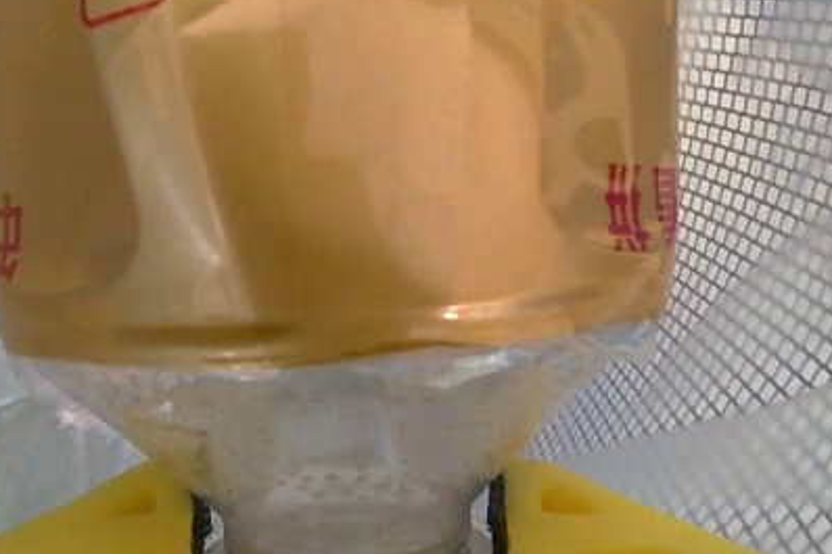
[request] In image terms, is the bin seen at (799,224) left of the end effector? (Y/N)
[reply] N
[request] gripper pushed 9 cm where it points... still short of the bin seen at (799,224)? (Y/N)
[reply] N
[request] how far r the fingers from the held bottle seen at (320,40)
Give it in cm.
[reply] 5.7 cm in a straight line.
